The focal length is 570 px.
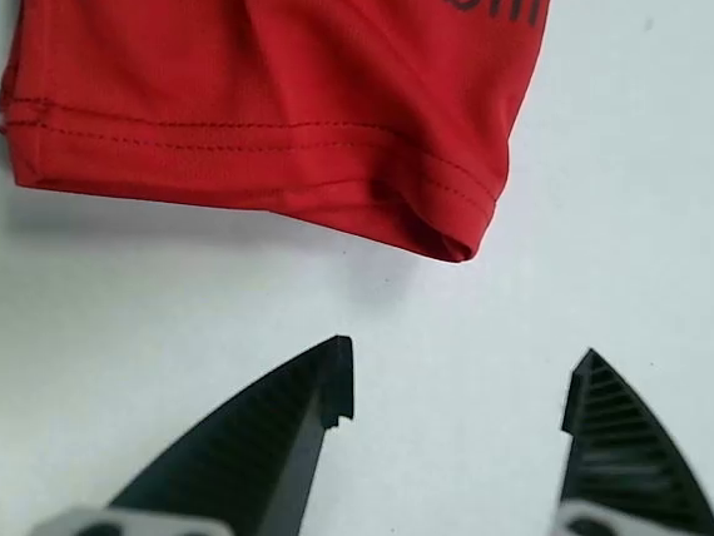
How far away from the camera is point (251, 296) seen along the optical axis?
17.9cm

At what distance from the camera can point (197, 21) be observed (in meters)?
0.140

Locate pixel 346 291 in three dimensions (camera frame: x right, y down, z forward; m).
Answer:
(-0.004, 0.008, 0.188)

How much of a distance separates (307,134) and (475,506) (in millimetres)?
152

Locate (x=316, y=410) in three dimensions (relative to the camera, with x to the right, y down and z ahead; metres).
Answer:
(-0.008, 0.028, 0.114)

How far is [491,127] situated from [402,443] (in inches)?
4.43

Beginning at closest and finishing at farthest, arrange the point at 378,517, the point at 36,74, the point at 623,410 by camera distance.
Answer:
the point at 623,410 → the point at 36,74 → the point at 378,517

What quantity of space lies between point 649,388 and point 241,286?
170mm

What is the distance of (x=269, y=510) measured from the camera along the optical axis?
0.084 metres

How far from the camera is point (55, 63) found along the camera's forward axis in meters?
0.134

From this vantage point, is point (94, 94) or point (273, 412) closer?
point (273, 412)

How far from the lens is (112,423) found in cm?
17.2

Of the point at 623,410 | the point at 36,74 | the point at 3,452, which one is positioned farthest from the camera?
the point at 3,452

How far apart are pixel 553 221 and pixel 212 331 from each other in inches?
4.94

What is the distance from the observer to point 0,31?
150 millimetres

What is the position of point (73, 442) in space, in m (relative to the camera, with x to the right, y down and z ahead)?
(-0.084, 0.052, 0.170)

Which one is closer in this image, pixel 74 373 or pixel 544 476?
pixel 74 373

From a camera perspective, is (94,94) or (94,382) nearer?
(94,94)

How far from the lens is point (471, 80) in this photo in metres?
0.160

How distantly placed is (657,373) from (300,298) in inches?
6.00

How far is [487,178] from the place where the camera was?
6.21 inches

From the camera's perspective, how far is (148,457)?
0.581ft

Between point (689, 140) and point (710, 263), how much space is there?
51 mm
